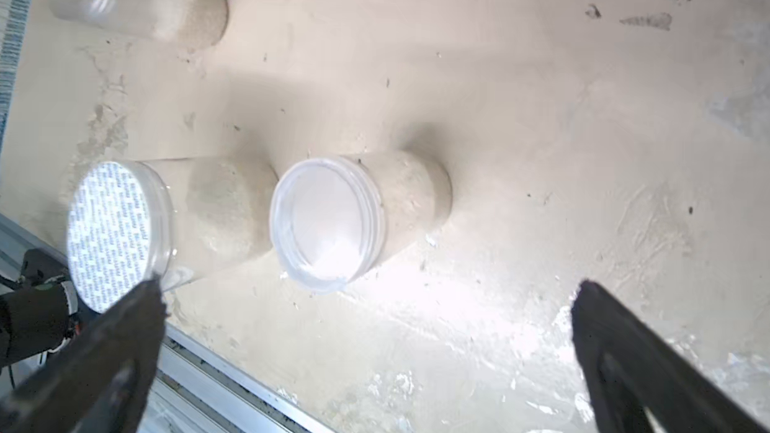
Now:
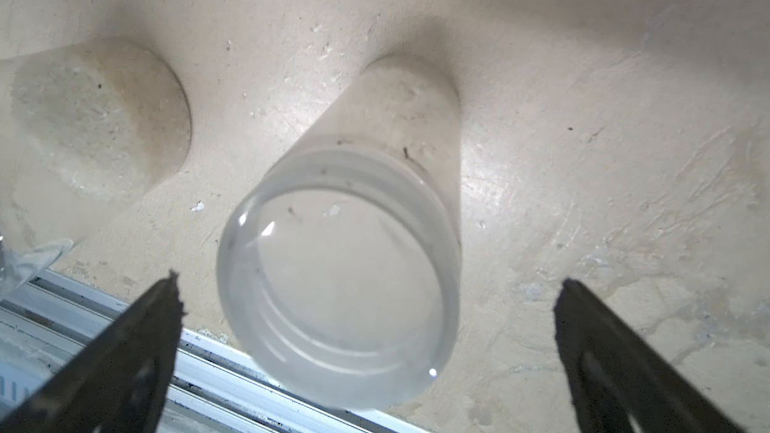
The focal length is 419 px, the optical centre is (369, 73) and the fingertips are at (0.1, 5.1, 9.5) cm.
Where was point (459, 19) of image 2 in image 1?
[444, 123]
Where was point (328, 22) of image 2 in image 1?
[365, 133]
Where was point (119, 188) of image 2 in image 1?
[236, 247]
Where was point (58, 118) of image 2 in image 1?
[208, 198]
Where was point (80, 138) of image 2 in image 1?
[218, 212]
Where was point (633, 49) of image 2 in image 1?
[560, 132]
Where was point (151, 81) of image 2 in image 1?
[262, 176]
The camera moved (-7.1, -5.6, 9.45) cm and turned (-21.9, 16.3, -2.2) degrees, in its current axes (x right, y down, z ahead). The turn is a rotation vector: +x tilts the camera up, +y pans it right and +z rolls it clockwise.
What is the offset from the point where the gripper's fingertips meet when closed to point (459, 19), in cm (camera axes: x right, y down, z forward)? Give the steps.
Same point in image 1: (444, 123)
Lens distortion: small
Without the rotation = (444, 123) rotated by (21.9, -16.3, 2.2) degrees = (324, -40)
Shift in x = 324 - 459 = -135 px
Pixels from centre = 324 - 369 = -45 px
Depth = (focal length * move right - pixels from centre * move ahead) / shift = (419 * (-7.1) - (-45) * 9.45) / (-135) = (-2974.9 - (-425.25)) / (-135) = -2549.65 / (-135) = 18.9 cm
Right of the camera = (x - centre x) * depth / focal length = (459 - 369) * 18.9 / 419 = 4.1 cm
Down from the camera = (y - centre y) * depth / focal length = (19 - 73) * 18.9 / 419 = -2.4 cm
Offset = (right, down, depth) - fingertips = (4.1, -2.4, 18.9) - (0.1, 5.1, 9.5) = (4.0, -7.5, 9.4) cm
Between the fingers? no
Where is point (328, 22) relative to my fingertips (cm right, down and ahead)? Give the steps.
Same point in image 1: (365, 133)
Lens distortion: small
Without the rotation = (365, 133) rotated by (21.9, -16.3, 2.2) degrees = (240, -34)
Shift in x = 240 - 328 = -88 px
Pixels from centre = 240 - 369 = -129 px
Depth = (focal length * move right - pixels from centre * move ahead) / shift = (419 * (-7.1) - (-129) * 9.45) / (-88) = (-2974.9 - (-1219.05)) / (-88) = -1755.85 / (-88) = 20.0 cm
Right of the camera = (x - centre x) * depth / focal length = (328 - 369) * 20.0 / 419 = -2.0 cm
Down from the camera = (y - centre y) * depth / focal length = (22 - 73) * 20.0 / 419 = -2.4 cm
Offset = (right, down, depth) - fingertips = (-2.0, -2.4, 20.0) - (0.1, 5.1, 9.5) = (-2.1, -7.5, 10.5) cm
Between the fingers? no
